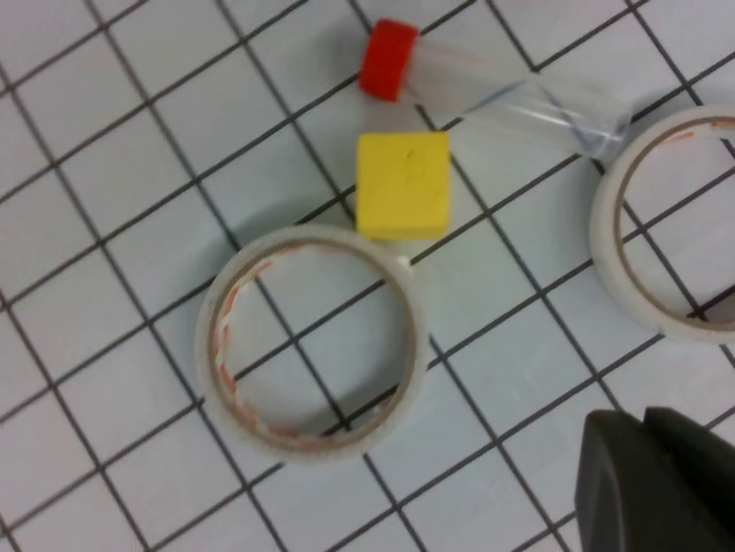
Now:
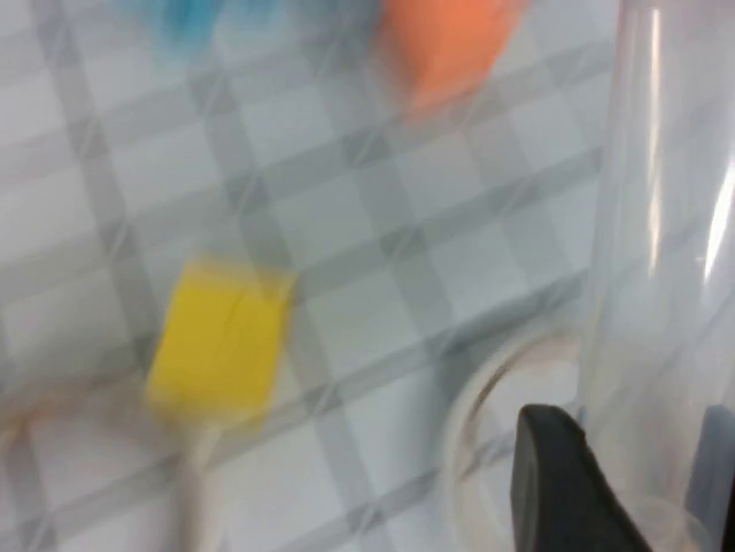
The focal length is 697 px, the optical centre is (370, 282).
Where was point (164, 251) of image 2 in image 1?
[327, 131]
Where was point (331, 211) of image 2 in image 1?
[458, 67]
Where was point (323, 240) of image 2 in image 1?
[455, 96]
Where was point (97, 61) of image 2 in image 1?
out of view
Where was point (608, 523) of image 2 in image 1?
on the gripper
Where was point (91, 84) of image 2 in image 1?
out of view
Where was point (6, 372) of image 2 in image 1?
[235, 249]
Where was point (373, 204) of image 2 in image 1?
[494, 52]
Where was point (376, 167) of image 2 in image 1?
[491, 17]
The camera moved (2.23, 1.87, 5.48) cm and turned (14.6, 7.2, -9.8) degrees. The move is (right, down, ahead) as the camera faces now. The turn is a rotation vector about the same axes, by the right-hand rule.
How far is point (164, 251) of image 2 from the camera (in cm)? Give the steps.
Match in image 1: (327, 131)
Lens distortion: small
Corrected for the turn = (327, 131) rotated by (-14.6, -7.2, 9.8) degrees = (251, 297)
Disparity in x = 251 - 164 = 87 px
Pixels from centre = 251 - 370 = -119 px
Depth = (focal length * move right - pixels from centre * move ahead) / disparity = (697 * 2.23 - (-119) * 5.48) / 87 = (1554.31 - (-652.12)) / 87 = 2206.43 / 87 = 25.4 cm
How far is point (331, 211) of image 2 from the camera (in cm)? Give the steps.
Match in image 1: (458, 67)
Lens distortion: small
Corrected for the turn = (458, 67) rotated by (-14.6, -7.2, 9.8) degrees = (387, 261)
Disparity in x = 387 - 331 = 56 px
Pixels from centre = 387 - 370 = 17 px
Depth = (focal length * move right - pixels from centre * move ahead) / disparity = (697 * 2.23 - 17 * 5.48) / 56 = (1554.31 - 93.16) / 56 = 1461.15 / 56 = 26.1 cm
